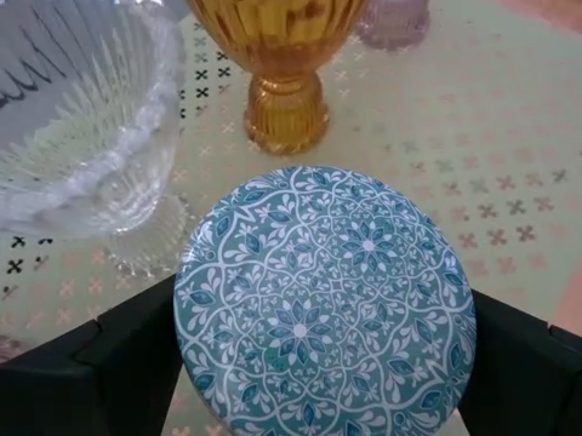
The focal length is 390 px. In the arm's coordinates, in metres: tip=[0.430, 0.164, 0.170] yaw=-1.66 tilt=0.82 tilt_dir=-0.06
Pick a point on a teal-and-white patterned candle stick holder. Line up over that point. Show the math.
Teal-and-white patterned candle stick holder: pixel (326, 304)
Going straight down, the gripper lands at: (306, 290)
Error right in the image ≈ 0.002 m
Error up in the image ≈ -0.013 m
Image right, in the arm's axes = (cos(yaw), sin(yaw)) = (cos(-1.66), sin(-1.66)) = (-0.089, -0.996)
Image up, in the arm's axes = (-sin(yaw), cos(yaw)) = (0.996, -0.089)
Move = error right × image right + error up × image up = 0.002 × (-0.089, -0.996) + (-0.013) × (0.996, -0.089) = (-0.013, -0.001) m
Goal = tip + move = (0.430, 0.164) + (-0.013, -0.001) = (0.417, 0.163) m
Length of the move = √((-0.013)² + (-0.001)²) = 0.013 m
Lined up before the move (within 0.02 m)? 0.013 < 0.02, so yes
